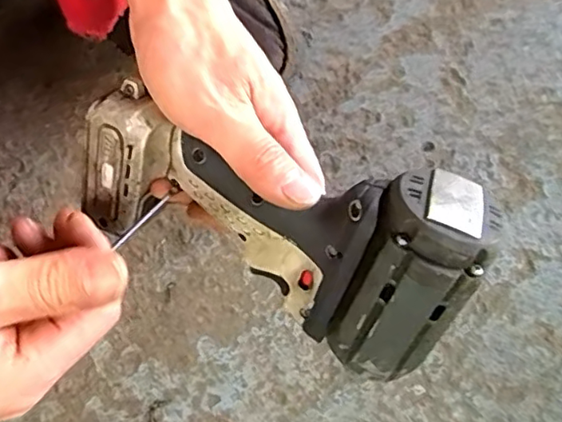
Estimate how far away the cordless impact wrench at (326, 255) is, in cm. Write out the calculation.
Opposite edges: (85, 169), (480, 284)
Physical size parallel to the image plane: about 21.8 cm
Apparent size = sqrt((480 - 85)^2 + (284 - 169)^2) = 411 px
Focal length: about 590 px
Depth = focal length * physical size / apparent size = 590 * 21.8 / 411 = 31.3 cm
